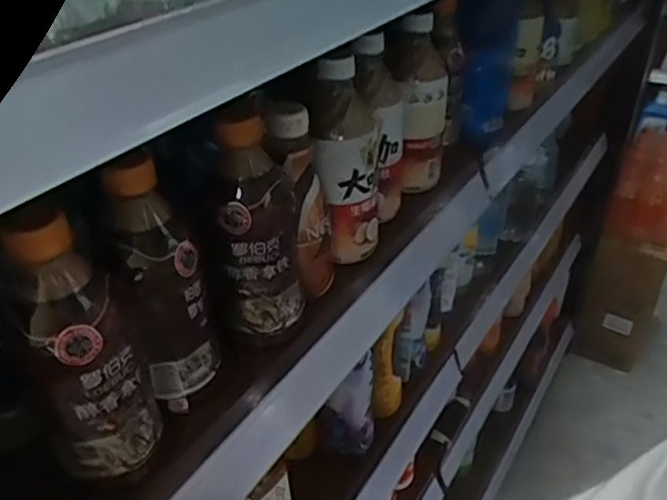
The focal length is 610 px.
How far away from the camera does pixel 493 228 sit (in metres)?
1.061

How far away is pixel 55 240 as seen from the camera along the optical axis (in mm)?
293

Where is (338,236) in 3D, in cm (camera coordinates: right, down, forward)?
(0.4, -1.2, 53.5)

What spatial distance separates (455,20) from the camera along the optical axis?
64.5 centimetres

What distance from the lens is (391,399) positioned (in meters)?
0.768

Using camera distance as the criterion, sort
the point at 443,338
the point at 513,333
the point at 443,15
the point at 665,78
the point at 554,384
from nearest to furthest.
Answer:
the point at 443,15
the point at 443,338
the point at 513,333
the point at 554,384
the point at 665,78

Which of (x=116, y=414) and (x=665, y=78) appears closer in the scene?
(x=116, y=414)

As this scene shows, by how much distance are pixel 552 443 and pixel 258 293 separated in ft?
4.733

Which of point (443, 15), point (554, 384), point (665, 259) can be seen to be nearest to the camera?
point (443, 15)

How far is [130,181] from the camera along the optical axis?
33.6cm

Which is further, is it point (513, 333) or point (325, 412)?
point (513, 333)

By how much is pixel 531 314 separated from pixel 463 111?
31.70 inches

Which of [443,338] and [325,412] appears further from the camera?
[443,338]

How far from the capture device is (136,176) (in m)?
0.337

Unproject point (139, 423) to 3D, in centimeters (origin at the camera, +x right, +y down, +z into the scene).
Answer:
(-11.4, 10.2, 35.7)

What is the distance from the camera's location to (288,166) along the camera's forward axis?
457mm

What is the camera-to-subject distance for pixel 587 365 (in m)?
1.803

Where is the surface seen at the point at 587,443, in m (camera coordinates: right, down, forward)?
(0.679, 0.517, 1.625)

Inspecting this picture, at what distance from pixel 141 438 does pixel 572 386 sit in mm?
1632

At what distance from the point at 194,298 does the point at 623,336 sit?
1.657m

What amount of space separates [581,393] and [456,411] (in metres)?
0.791

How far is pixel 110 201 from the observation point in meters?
0.336

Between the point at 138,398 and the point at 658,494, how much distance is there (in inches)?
10.41
